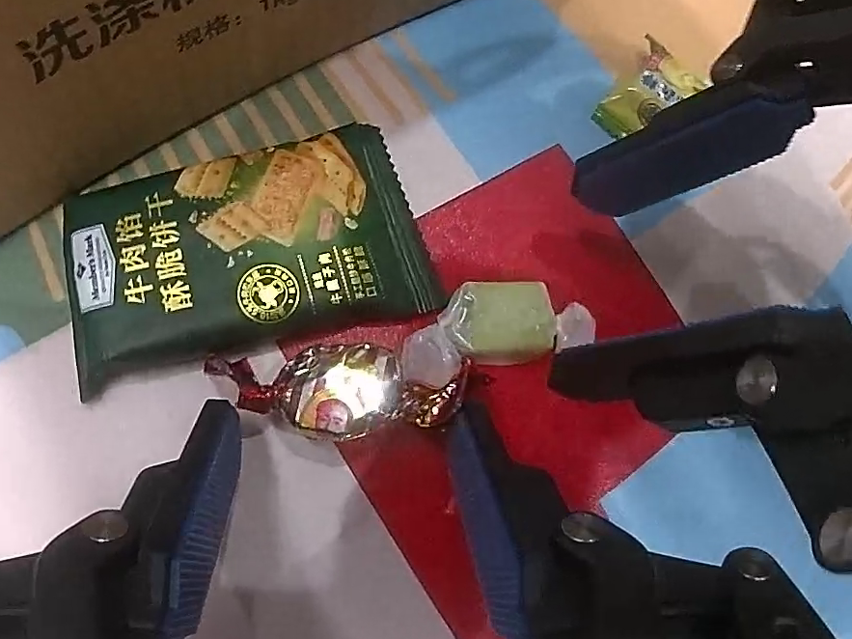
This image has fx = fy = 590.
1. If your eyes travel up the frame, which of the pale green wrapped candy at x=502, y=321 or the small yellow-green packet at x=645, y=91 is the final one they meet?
The small yellow-green packet.
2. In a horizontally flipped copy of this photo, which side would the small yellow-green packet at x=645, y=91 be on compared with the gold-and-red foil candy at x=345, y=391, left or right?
Left.
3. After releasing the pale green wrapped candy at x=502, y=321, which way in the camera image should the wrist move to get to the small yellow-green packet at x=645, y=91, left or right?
Right.
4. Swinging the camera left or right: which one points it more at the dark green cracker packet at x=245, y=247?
Left.
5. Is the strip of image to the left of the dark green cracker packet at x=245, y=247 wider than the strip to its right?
No.
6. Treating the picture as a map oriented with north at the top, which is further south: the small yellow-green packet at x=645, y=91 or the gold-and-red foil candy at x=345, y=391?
The gold-and-red foil candy.
